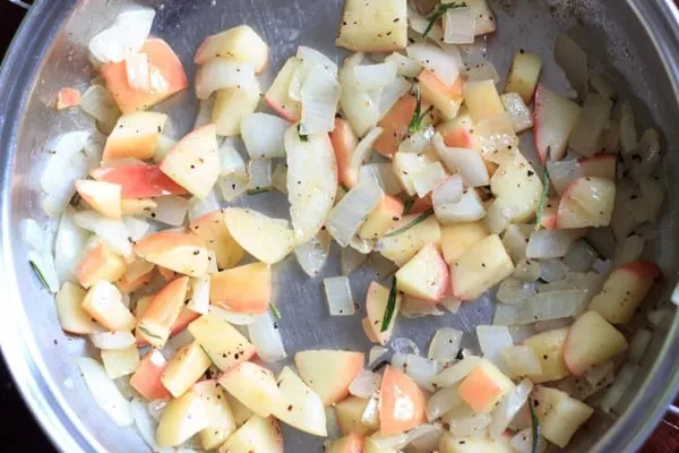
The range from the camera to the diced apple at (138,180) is 52.9 cm.
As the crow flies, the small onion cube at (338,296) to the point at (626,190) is 11.2 cm.
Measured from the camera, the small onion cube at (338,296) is 53.3 cm away.
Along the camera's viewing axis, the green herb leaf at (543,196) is 51.8 cm out.
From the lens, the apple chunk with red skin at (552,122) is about 52.5 cm away.
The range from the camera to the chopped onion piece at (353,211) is 52.4 cm.
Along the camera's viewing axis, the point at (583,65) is 52.8 cm out.
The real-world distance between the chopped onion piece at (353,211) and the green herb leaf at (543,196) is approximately 6.9 cm.
